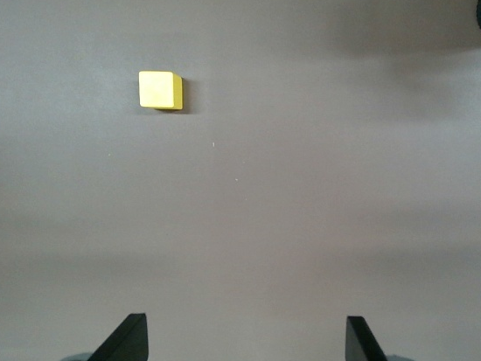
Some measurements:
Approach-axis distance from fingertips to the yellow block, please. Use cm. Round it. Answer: 35 cm
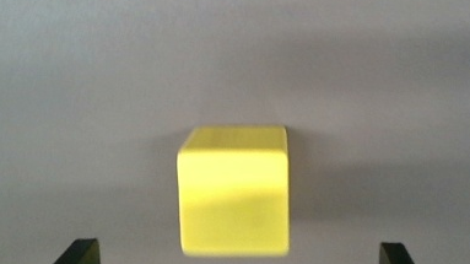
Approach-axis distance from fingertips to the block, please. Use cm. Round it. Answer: 5 cm
